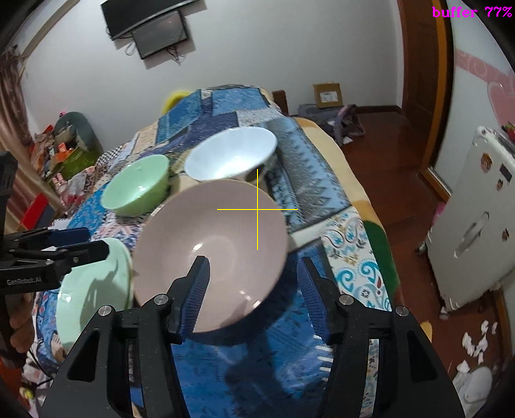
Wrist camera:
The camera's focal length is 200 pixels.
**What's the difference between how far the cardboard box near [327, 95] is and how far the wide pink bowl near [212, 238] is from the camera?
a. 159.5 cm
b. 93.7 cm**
b. 93.7 cm

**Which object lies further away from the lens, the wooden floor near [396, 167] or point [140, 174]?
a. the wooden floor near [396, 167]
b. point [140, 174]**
a. the wooden floor near [396, 167]

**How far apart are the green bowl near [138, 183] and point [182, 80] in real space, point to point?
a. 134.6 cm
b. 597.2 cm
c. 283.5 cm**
a. 134.6 cm

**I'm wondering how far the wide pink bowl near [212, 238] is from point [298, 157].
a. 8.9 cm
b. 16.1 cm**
b. 16.1 cm

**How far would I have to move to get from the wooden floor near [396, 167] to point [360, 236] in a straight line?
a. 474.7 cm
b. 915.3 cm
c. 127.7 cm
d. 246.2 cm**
c. 127.7 cm

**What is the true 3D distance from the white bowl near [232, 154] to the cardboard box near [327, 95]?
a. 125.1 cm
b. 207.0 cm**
a. 125.1 cm

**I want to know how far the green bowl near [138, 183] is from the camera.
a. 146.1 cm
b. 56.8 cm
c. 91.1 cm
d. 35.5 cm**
d. 35.5 cm

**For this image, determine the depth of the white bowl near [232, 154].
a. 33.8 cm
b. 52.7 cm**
a. 33.8 cm

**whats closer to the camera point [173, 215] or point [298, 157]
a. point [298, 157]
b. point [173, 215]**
b. point [173, 215]

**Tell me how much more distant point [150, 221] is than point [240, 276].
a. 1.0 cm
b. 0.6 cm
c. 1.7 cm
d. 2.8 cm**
d. 2.8 cm

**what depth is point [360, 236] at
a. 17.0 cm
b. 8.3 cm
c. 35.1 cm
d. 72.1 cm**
a. 17.0 cm

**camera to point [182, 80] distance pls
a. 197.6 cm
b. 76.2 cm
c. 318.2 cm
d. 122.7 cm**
d. 122.7 cm

